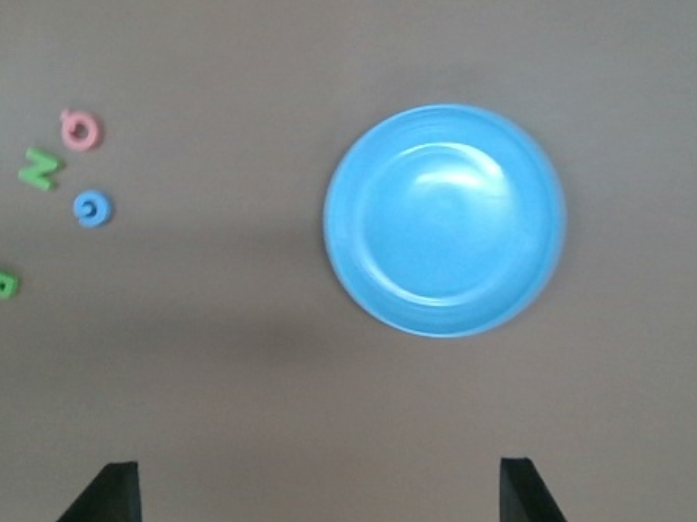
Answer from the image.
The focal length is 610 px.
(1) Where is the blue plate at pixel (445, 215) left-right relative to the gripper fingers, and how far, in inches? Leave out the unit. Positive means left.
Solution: -3.5
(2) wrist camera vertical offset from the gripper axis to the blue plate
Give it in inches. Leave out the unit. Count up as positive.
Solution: +1.8
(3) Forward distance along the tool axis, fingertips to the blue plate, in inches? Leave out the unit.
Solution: 14.8
